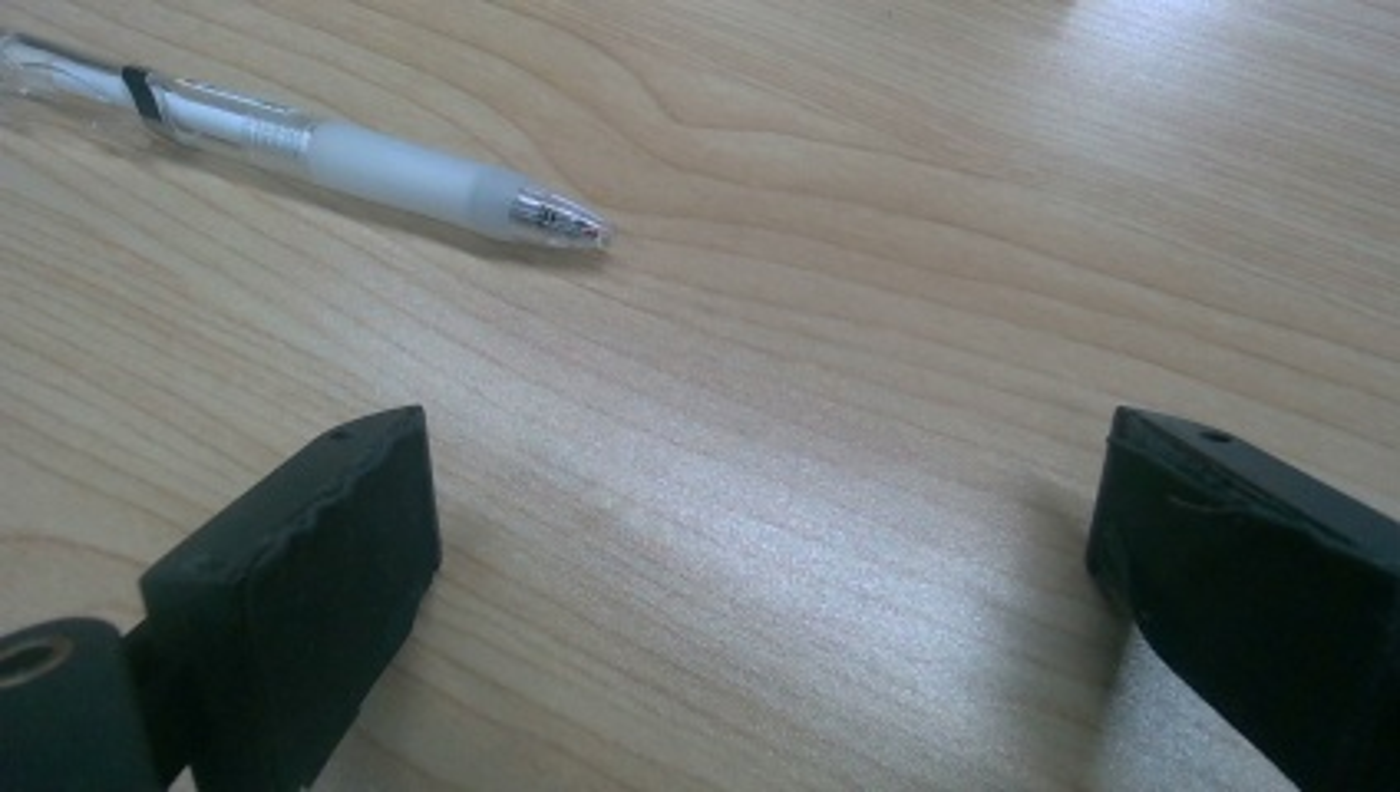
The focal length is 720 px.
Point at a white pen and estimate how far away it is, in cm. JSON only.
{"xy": [338, 156], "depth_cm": 12.2}
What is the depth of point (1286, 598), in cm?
6.3
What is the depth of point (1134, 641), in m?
0.10
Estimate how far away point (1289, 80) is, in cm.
14.2
